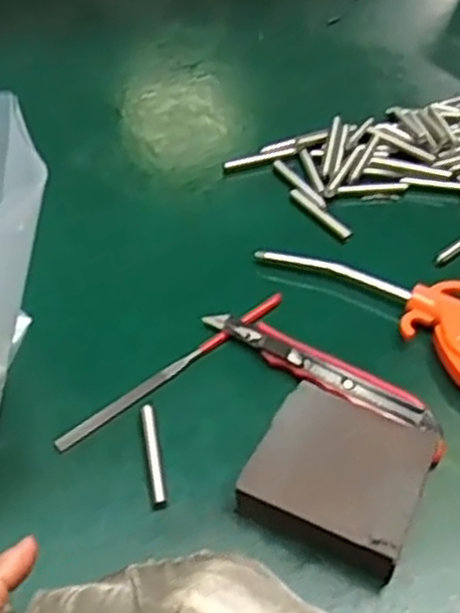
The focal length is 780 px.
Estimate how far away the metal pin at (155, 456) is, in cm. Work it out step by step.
Opposite edges: (146, 403), (160, 509)
Real size across the line of sight ≈ 5.4 cm
Apparent size = √((160 - 146)² + (509 - 403)²) = 107 px
Distance from the camera = focal length · real size / apparent size = 780 · 5.4 / 107 = 39.4 cm
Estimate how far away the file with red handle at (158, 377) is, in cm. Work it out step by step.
Opposite edges: (55, 448), (281, 295)
Real size across the line of sight ≈ 15.3 cm
Apparent size = √((281 - 55)² + (448 - 295)²) = 273 px
Distance from the camera = focal length · real size / apparent size = 780 · 15.3 / 273 = 43.7 cm
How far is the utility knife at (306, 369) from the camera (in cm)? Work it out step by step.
Opposite edges: (208, 315), (436, 423)
Real size across the line of sight ≈ 14.0 cm
Apparent size = √((436 - 208)² + (423 - 315)²) = 252 px
Distance from the camera = focal length · real size / apparent size = 780 · 14.0 / 252 = 43.3 cm
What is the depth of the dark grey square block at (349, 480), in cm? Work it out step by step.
Opposite edges: (258, 444), (416, 509)
Real size across the line of sight ≈ 8.4 cm
Apparent size = √((416 - 258)² + (509 - 444)²) = 171 px
Distance from the camera = focal length · real size / apparent size = 780 · 8.4 / 171 = 38.3 cm
